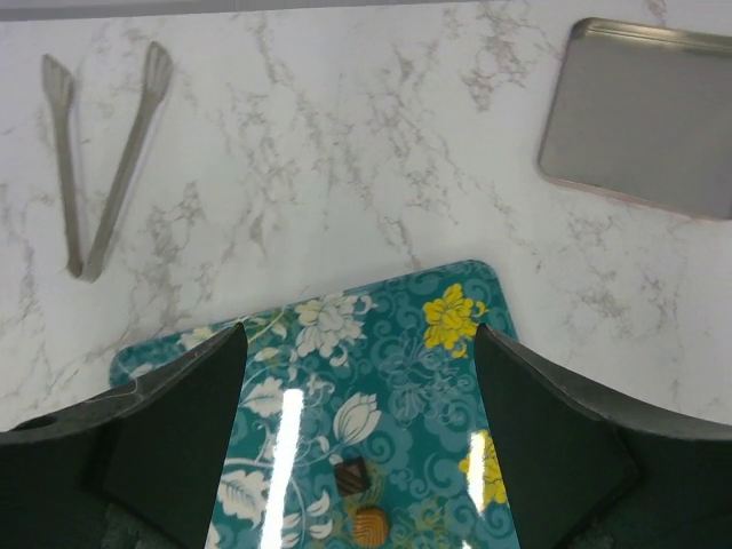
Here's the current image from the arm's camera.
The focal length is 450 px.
From the fingertips, the distance to the teal tray at (374,357) comes to 10.3 in.
